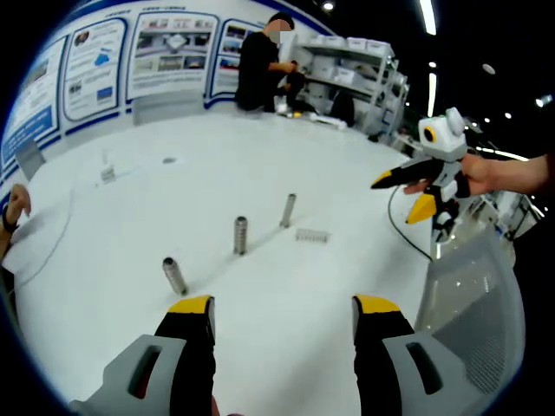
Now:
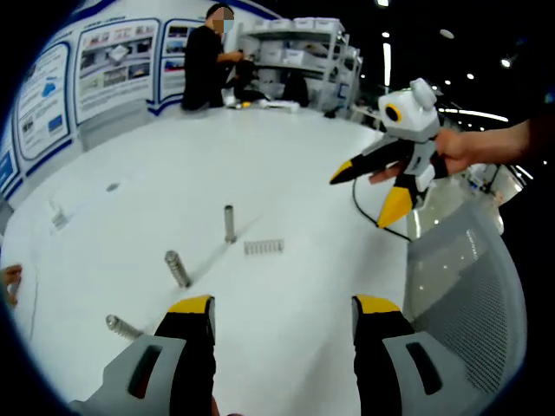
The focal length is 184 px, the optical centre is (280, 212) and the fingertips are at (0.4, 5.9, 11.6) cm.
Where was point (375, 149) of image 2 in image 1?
[412, 164]
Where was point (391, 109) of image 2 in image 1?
[428, 131]
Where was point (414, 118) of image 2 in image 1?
[445, 140]
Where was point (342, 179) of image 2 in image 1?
[382, 186]
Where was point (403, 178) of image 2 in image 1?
[431, 188]
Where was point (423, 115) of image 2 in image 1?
[453, 139]
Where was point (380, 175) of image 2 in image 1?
[413, 187]
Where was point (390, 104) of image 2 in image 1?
[428, 126]
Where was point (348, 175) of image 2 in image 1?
[387, 183]
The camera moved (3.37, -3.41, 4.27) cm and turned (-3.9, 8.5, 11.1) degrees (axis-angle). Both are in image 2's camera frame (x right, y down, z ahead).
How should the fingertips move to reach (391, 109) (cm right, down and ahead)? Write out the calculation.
In image 1: (428, 131)
Lens distortion: too large to triangulate
Depth by eye ≈ 17.1 cm
Right of the camera ≈ 13.7 cm
Down from the camera ≈ -12.7 cm
Offset = (right, down, depth) − fingertips = (13.7, -12.7, 17.1) − (0.4, 5.9, 11.6) = (13.3, -18.6, 5.5) cm
If I closed now, would that point be between the fingertips? no
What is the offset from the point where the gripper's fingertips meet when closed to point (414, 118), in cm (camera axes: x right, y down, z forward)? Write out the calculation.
In image 1: (445, 140)
Lens distortion: too large to triangulate
Depth by eye ≈ 15.3 cm
Right of the camera ≈ 15.7 cm
Down from the camera ≈ -11.1 cm
Offset = (right, down, depth) − fingertips = (15.7, -11.1, 15.3) − (0.4, 5.9, 11.6) = (15.3, -17.0, 3.7) cm
If I closed now, would that point be between the fingertips? no
